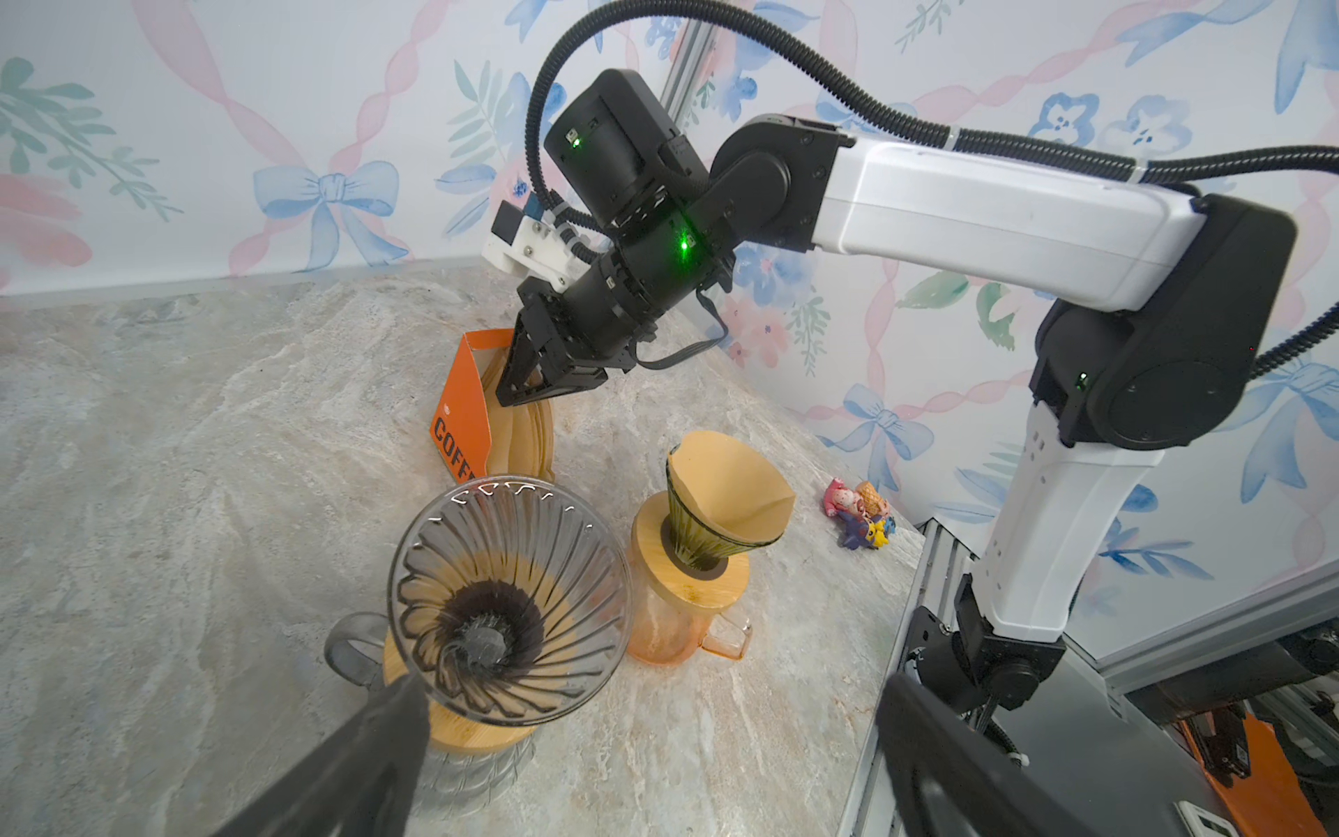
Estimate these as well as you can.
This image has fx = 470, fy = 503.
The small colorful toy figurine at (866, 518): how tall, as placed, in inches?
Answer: approx. 1.4 in
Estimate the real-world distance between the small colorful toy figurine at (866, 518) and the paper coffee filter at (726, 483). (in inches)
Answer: approx. 13.6 in
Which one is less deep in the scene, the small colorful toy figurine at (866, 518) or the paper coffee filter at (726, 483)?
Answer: the paper coffee filter
